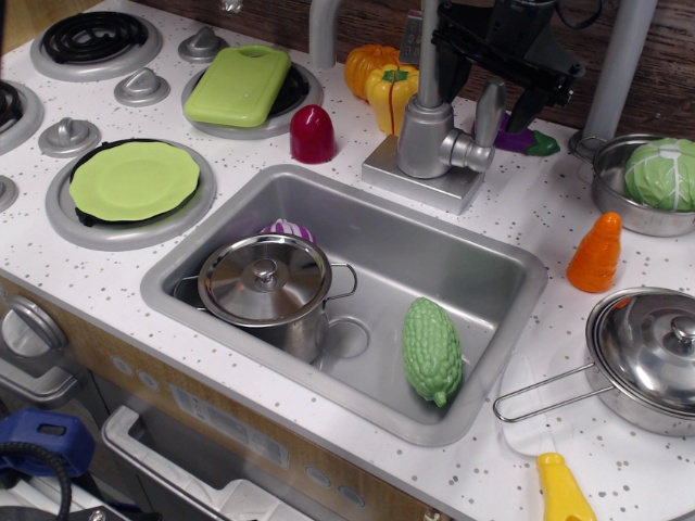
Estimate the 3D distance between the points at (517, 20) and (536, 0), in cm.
2.1
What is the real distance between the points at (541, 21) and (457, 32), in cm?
5.7
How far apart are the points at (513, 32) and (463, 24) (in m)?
0.038
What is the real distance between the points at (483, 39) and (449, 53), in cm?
2.8
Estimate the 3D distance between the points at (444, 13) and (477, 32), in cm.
2.5
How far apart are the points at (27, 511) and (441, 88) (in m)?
0.363
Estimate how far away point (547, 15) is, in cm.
42.0
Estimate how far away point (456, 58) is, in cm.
44.2
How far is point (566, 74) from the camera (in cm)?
41.4
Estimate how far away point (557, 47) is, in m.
0.424
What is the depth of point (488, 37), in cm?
41.8
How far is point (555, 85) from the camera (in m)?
0.426
